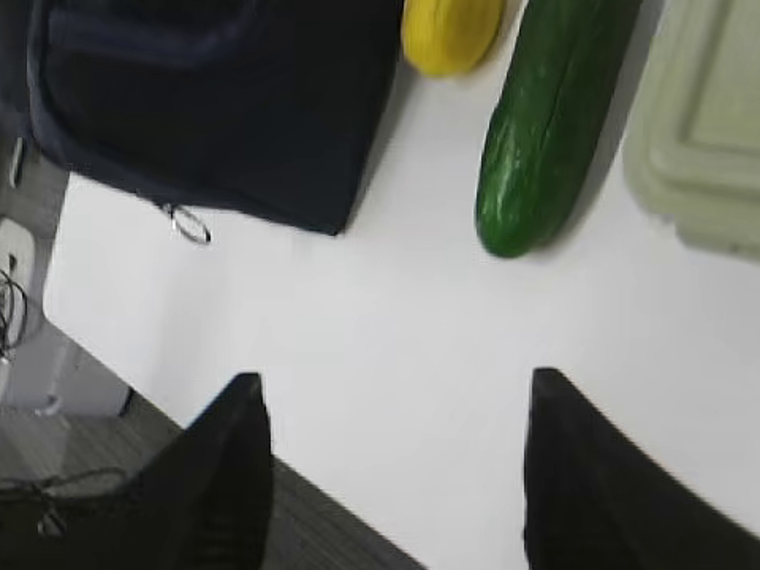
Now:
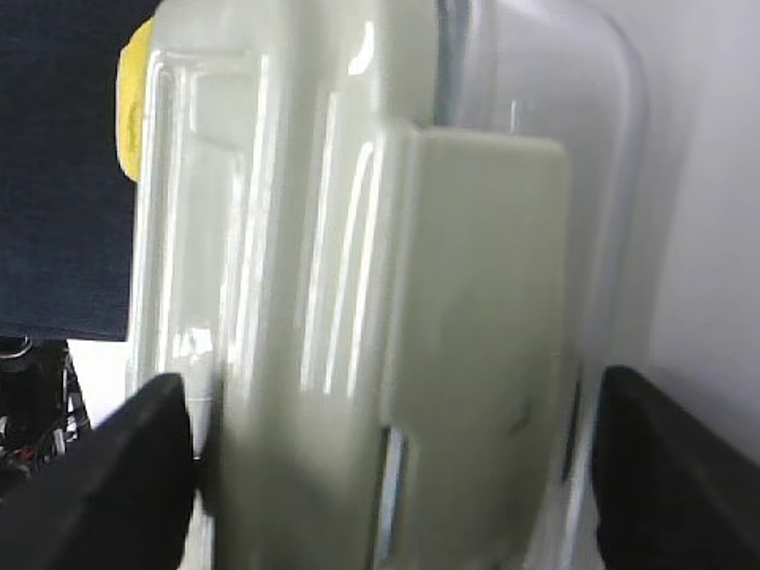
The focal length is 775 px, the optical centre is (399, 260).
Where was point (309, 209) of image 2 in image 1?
out of view
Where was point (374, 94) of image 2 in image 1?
out of view
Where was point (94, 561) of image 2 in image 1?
on the gripper
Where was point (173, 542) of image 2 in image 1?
on the gripper
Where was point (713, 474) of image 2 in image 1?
on the gripper
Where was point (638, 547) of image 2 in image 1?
on the gripper
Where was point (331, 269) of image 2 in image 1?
out of view
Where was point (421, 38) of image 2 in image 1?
out of view
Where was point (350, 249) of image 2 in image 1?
out of view
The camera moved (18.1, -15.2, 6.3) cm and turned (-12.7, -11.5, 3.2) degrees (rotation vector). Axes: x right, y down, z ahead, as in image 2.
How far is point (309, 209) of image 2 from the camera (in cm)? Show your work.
Match in image 1: out of view, so can't triangulate
Depth by eye ≈ 9.4 cm
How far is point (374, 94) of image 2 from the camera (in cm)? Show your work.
Match in image 1: out of view, so can't triangulate
Depth by eye ≈ 8.6 cm
